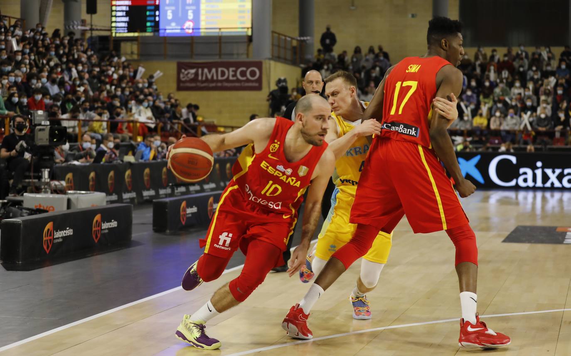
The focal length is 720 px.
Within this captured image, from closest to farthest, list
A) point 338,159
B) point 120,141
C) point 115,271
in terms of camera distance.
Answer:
1. point 338,159
2. point 115,271
3. point 120,141

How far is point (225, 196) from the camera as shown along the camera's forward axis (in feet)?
15.2

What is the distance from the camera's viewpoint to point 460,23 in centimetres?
479

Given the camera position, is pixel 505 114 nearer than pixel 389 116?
No

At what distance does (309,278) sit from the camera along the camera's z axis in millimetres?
6207

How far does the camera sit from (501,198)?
628 inches

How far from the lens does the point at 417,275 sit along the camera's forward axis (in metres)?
7.20

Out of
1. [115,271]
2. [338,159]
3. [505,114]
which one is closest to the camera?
[338,159]

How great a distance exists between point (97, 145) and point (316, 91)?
32.9ft

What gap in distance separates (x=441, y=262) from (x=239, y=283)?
4.13 meters

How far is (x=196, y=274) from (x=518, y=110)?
19694 mm

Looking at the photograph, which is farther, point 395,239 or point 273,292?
point 395,239

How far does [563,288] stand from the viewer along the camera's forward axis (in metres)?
6.51

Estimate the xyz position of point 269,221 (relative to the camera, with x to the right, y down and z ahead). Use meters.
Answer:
(-0.10, 0.27, 4.55)

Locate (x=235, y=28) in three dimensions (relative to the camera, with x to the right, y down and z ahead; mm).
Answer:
(-1747, -5256, 25359)

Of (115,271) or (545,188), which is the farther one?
(545,188)

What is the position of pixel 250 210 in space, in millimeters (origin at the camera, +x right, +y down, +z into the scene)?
(-224, 208, 4594)

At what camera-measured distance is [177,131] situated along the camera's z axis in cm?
1994

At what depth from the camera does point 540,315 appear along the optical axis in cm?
546

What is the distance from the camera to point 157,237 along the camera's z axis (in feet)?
32.0

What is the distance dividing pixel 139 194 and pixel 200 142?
10.3m

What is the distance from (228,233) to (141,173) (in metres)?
10.2

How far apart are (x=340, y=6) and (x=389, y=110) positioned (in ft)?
96.2
